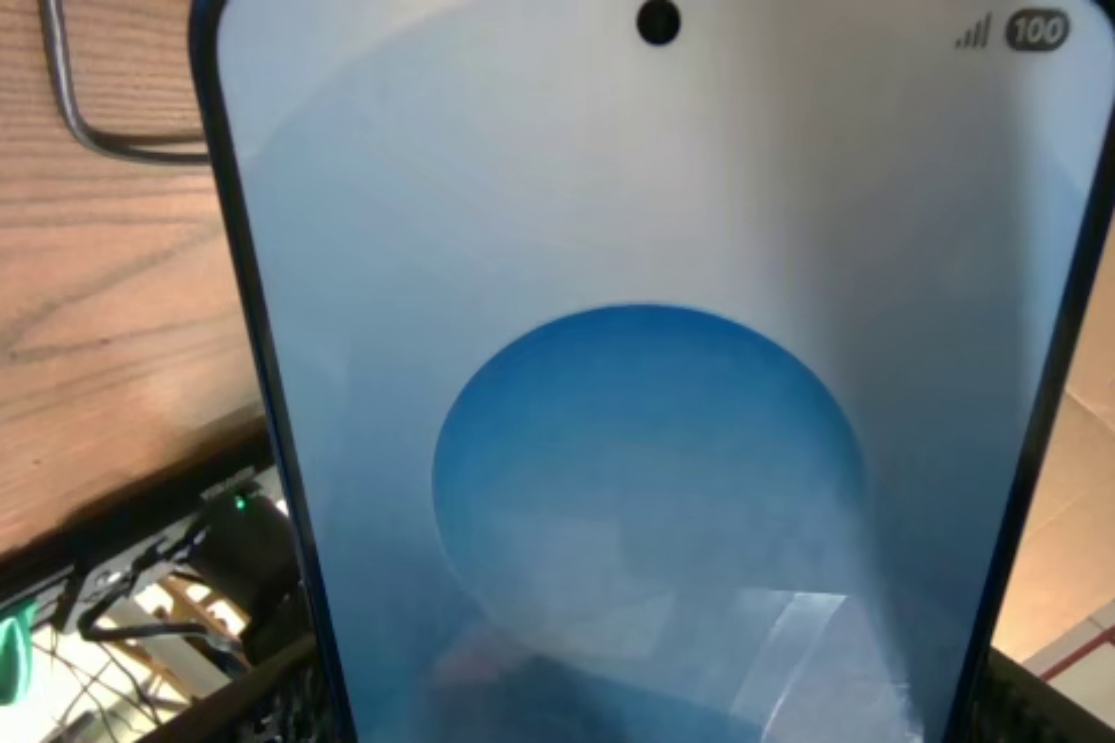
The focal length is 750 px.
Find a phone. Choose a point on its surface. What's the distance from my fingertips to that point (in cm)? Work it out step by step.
Where the fingertips would meet: at (644, 681), depth ≈ 9.5 cm
Phone: at (663, 245), depth ≈ 6.7 cm
Ahead = object depth - fingertip depth = 6.7 - 9.5 = -2.8 cm
Right of the fingertips ≈ 0.2 cm
Down from the fingertips ≈ -4.9 cm
Distance = sqrt(ahead^2 + right^2 + down^2) = sqrt((-2.8)^2 + 0.2^2 + (-4.9)^2) = 5.6 cm
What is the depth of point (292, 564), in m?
0.491
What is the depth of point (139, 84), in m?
0.243
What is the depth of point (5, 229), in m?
0.239
